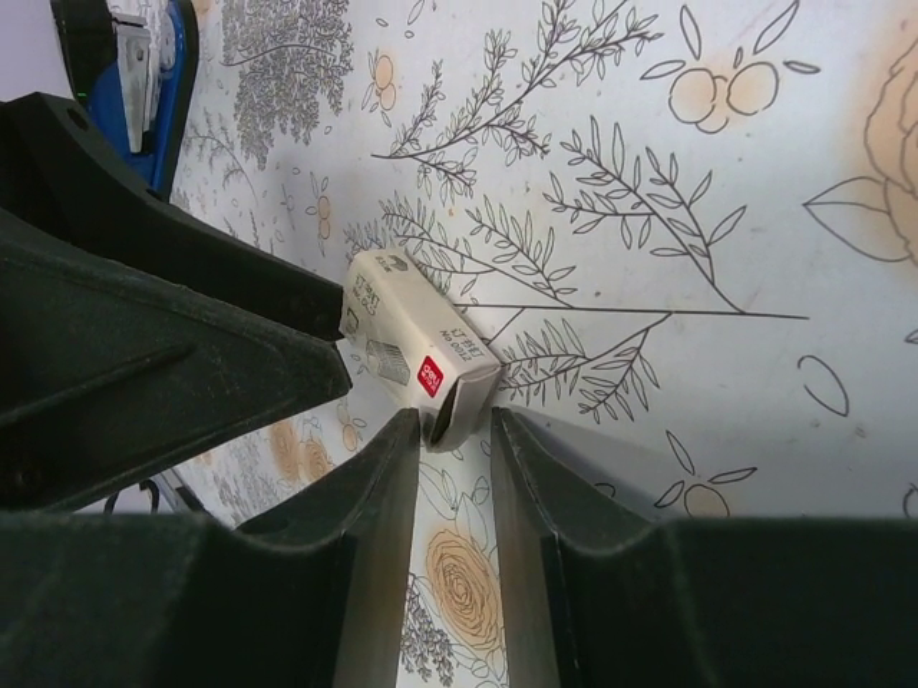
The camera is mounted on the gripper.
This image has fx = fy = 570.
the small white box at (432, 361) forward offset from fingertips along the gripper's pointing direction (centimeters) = 1
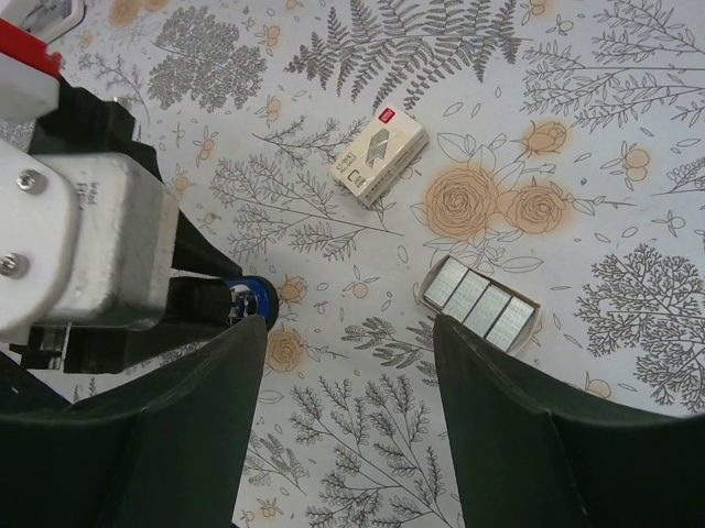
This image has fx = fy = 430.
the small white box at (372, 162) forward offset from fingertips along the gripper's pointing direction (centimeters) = 12
